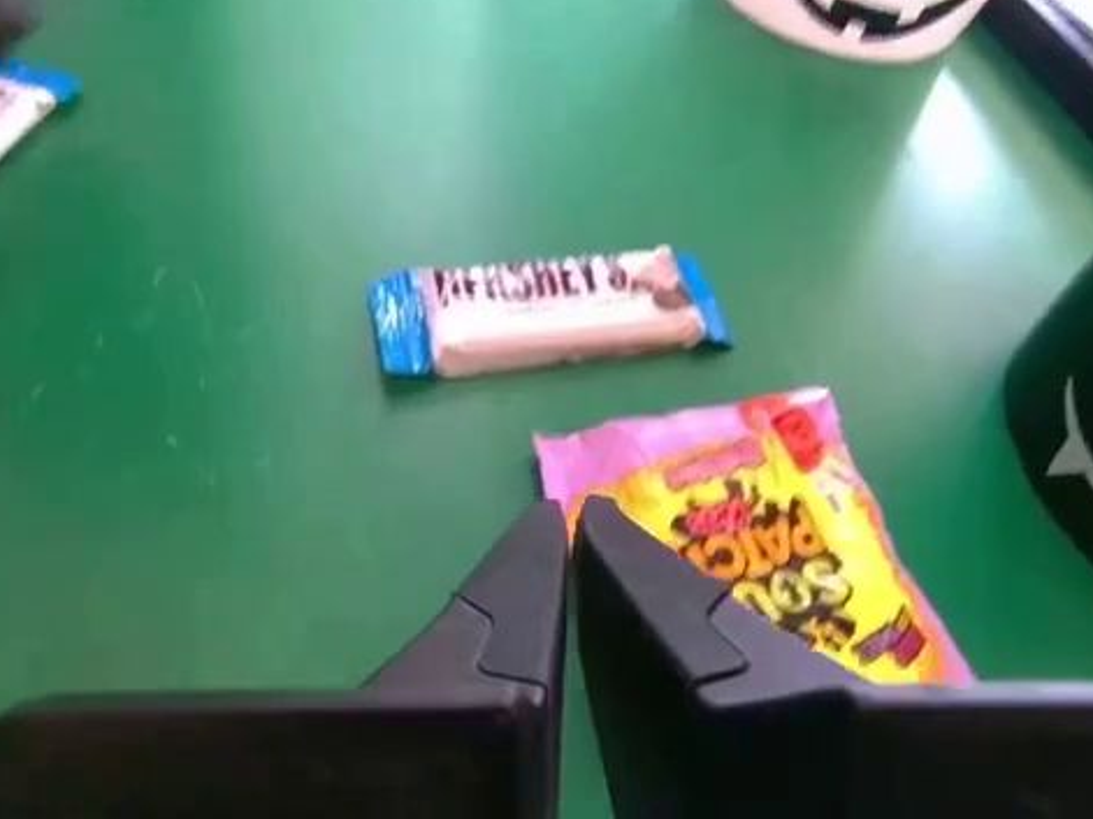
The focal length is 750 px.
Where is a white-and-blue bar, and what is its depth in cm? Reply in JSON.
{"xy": [551, 305], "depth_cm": 19.2}
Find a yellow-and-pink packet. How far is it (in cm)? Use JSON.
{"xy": [783, 553], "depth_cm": 15.9}
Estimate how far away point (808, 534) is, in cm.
16.1
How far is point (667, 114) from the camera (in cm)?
25.7
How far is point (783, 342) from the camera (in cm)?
20.7
